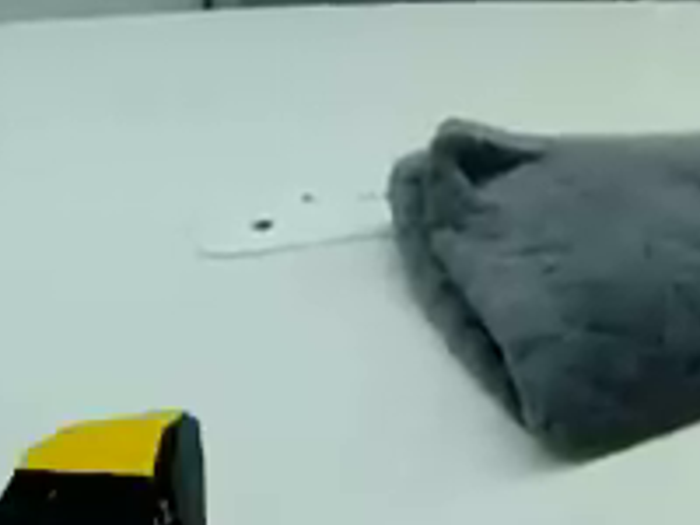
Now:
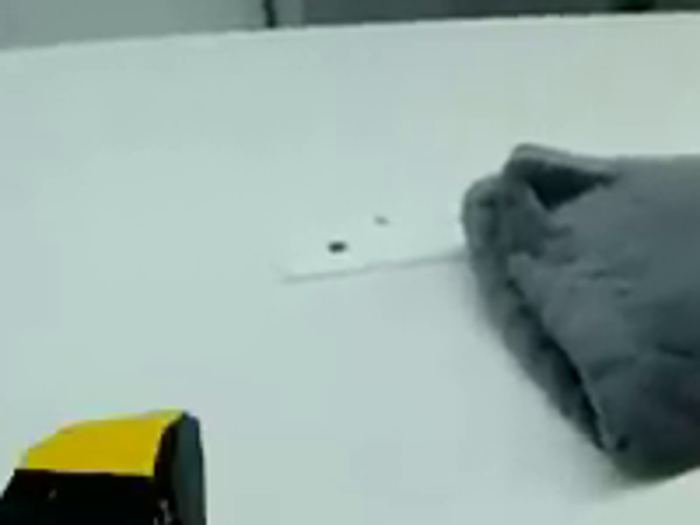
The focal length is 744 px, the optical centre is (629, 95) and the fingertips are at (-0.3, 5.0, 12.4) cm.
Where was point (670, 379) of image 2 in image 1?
[596, 358]
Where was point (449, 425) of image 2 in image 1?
[370, 404]
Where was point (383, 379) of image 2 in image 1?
[304, 358]
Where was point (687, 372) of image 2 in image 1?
[614, 351]
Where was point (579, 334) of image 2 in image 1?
[503, 312]
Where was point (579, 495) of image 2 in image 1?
[507, 474]
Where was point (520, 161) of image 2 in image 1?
[447, 136]
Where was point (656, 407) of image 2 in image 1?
[580, 387]
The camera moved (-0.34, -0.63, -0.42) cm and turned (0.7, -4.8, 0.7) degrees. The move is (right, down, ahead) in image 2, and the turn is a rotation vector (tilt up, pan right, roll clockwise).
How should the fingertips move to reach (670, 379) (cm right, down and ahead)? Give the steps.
In image 1: (596, 358)
Lens distortion: too large to triangulate
Depth by eye ≈ 21.0 cm
Right of the camera ≈ 1.2 cm
Down from the camera ≈ 8.5 cm
Offset = (right, down, depth) - fingertips = (1.2, 8.5, 21.0) - (-0.3, 5.0, 12.4) = (1.5, 3.5, 8.6) cm
Between the fingers? no
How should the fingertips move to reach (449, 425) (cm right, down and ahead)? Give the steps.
In image 1: (370, 404)
Lens distortion: large, but it has little effect on this depth
Without the rotation = (370, 404) rotated by (-0.7, 4.8, -0.7) degrees = (441, 410)
Disparity in y = 410 - 425 = -15 px
Pixels from centre = 410 - 95 = 315 px
Depth = (focal length · move down - pixels from centre · move ahead) / disparity = (744 · (-0.63) - 315 · (-0.42)) / (-15) = (-468.72 - (-132.3)) / (-15) = -336.42 / (-15) = 22.4 cm
Right of the camera ≈ -6.0 cm
Down from the camera ≈ 11.0 cm
Offset = (right, down, depth) - fingertips = (-6.0, 11.0, 22.4) - (-0.3, 5.0, 12.4) = (-5.7, 6.0, 10.0) cm
Between the fingers? no
